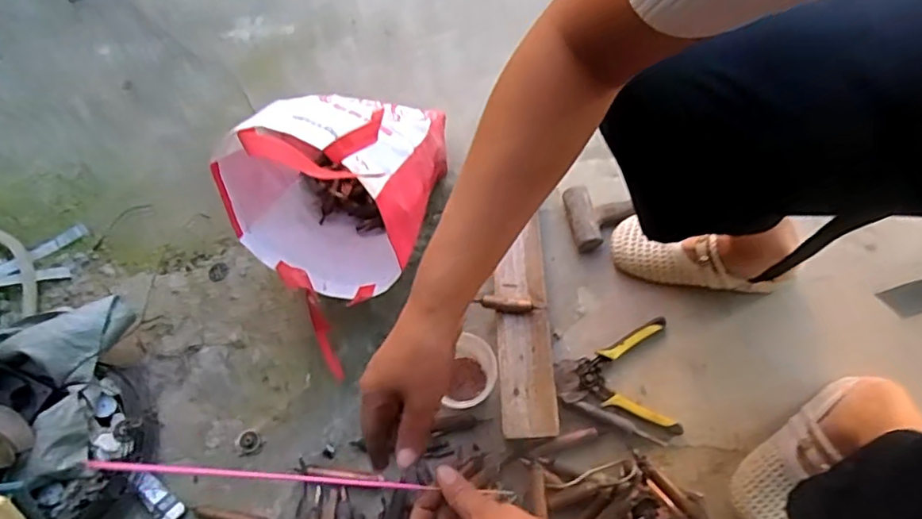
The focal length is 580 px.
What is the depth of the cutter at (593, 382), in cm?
78.7
